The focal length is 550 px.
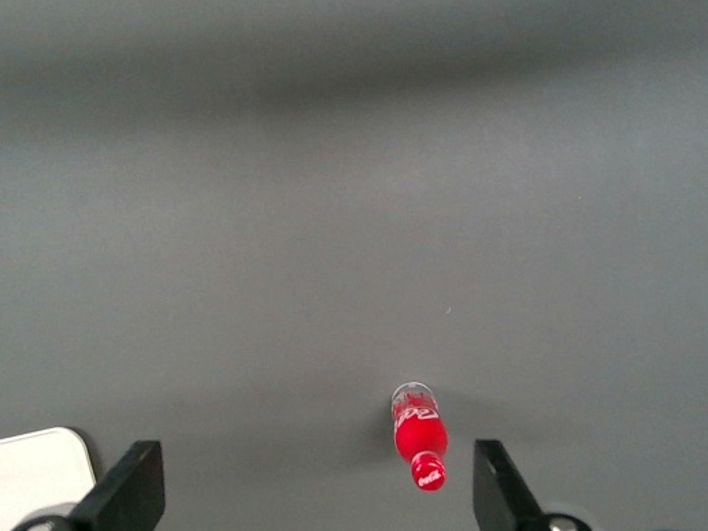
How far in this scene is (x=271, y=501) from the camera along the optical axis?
657 millimetres

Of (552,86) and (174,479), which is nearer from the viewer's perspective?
(552,86)

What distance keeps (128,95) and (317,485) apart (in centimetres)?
50.6

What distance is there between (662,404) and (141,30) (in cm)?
72.9

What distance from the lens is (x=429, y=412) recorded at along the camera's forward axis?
0.57 m

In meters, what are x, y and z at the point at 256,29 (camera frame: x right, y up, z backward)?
(-0.109, 0.266, -0.611)

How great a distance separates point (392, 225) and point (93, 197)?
1.136ft

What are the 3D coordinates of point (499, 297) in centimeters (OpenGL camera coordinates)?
(16.7, -3.7, -62.6)

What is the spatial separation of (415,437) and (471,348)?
0.481 ft

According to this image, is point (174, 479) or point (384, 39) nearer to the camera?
point (384, 39)

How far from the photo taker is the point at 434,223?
0.62 metres

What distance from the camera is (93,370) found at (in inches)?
25.43

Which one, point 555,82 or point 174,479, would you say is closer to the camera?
point 555,82

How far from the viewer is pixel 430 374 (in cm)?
63.6

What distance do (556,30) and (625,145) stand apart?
14.8 cm

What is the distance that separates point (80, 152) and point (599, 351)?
636 millimetres

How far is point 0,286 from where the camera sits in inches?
25.13

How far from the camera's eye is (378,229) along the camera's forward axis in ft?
2.05

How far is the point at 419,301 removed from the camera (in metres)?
0.63

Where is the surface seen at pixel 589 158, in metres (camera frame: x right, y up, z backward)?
(0.263, 0.120, -0.611)

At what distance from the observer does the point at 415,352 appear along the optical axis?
0.63 metres
